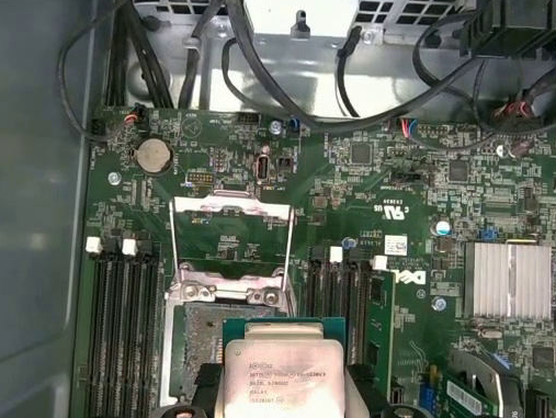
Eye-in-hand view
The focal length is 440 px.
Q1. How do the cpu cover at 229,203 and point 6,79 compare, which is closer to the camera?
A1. point 6,79

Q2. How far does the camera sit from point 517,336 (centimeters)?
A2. 25 cm

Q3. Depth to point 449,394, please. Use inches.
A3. 9 in

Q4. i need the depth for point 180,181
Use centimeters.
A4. 26 cm

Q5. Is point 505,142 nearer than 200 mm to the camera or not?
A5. no

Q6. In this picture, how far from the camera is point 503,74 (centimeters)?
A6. 27 cm

